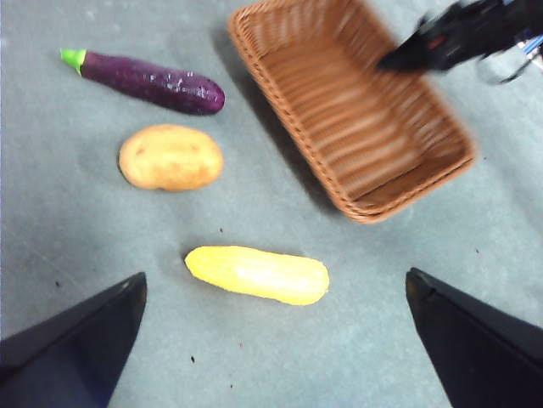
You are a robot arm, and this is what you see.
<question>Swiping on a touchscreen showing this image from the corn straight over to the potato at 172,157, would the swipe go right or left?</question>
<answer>Left.</answer>
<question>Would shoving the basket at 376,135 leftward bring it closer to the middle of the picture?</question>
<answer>Yes.</answer>
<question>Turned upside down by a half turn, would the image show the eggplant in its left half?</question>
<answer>No.</answer>
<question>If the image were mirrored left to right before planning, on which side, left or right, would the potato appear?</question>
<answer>Right.</answer>
